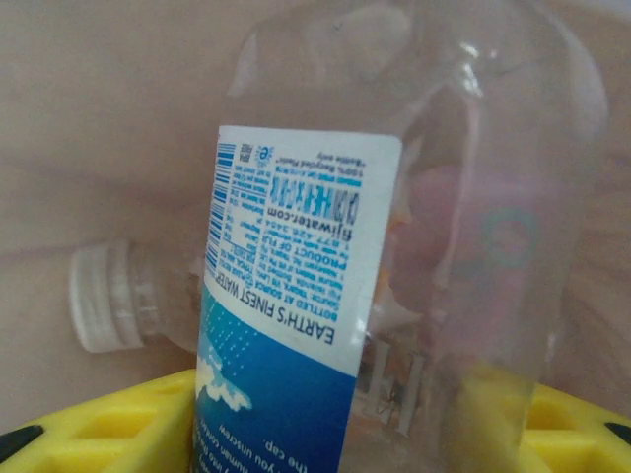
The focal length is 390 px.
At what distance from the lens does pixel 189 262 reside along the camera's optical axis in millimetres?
142

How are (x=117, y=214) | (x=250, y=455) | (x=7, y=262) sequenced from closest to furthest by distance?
1. (x=250, y=455)
2. (x=7, y=262)
3. (x=117, y=214)

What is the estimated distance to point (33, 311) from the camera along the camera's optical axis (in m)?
0.132

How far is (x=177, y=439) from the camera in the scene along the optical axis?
0.219 ft

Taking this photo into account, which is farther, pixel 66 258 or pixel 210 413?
pixel 66 258

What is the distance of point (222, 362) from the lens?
0.062 m

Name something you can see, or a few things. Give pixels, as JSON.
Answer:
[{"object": "clear bottle", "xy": [296, 296]}]

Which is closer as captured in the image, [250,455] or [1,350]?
[250,455]

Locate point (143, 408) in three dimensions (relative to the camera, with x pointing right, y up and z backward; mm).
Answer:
(-32, -32, -70)

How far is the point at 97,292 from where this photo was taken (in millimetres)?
129

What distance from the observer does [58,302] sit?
0.139 meters

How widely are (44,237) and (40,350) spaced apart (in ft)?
0.139

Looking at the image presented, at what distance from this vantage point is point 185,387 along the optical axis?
3.07 inches

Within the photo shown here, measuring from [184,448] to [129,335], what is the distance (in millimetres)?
80

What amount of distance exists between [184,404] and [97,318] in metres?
0.077

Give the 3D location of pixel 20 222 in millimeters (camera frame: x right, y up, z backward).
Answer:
(-96, 5, -123)

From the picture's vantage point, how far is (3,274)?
0.399 feet
